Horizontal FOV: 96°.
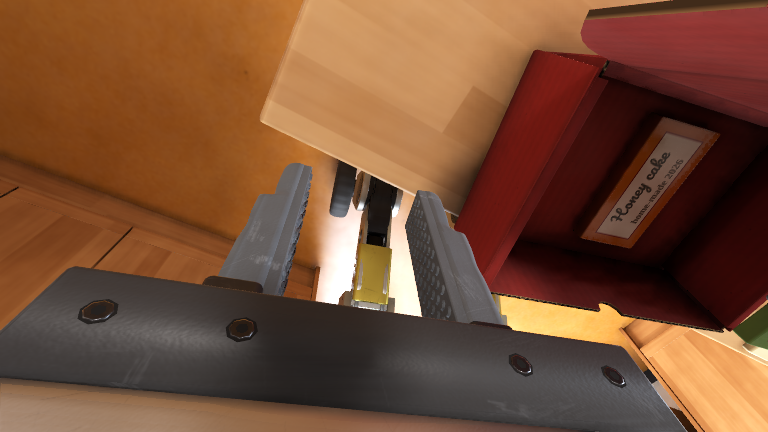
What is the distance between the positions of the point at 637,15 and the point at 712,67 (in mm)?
59

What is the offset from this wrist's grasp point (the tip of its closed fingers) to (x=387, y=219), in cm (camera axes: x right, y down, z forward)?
(1.7, 1.5, 58.0)

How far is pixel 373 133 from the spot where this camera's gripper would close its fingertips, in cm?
13.2

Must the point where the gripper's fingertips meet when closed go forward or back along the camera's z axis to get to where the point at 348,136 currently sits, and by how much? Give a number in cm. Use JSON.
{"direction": "forward", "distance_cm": 11.9}

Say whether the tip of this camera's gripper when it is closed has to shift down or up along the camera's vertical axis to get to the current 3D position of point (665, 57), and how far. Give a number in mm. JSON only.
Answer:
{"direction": "up", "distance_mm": 49}

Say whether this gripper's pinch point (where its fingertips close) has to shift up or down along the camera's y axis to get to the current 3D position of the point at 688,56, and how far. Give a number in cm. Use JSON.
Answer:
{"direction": "up", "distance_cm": 4.4}

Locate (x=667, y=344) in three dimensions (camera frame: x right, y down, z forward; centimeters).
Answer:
(129.3, 58.6, 158.5)

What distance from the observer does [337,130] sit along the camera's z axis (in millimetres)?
268

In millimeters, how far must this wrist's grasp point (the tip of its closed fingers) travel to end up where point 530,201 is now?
120

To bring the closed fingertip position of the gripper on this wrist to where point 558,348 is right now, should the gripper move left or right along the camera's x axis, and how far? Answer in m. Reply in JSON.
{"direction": "right", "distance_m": 0.046}

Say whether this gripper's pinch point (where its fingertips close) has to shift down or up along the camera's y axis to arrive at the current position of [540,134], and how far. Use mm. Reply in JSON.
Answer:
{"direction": "up", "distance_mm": 42}

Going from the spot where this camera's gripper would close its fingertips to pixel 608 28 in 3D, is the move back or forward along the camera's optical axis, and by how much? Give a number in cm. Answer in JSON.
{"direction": "back", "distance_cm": 4.4}

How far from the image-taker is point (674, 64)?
134 mm

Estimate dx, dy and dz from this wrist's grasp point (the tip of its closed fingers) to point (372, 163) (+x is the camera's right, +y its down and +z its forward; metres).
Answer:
(0.000, -0.035, 0.132)

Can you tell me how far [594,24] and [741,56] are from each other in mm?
38

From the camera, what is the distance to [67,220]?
1.053 metres

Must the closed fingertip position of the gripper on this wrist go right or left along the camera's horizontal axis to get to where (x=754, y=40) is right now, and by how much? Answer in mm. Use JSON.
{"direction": "right", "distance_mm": 94}

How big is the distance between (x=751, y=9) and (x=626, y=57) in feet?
0.330

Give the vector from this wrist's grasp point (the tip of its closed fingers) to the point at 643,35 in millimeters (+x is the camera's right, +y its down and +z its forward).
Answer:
(87, -46, -49)

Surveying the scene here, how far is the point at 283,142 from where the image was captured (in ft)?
3.854
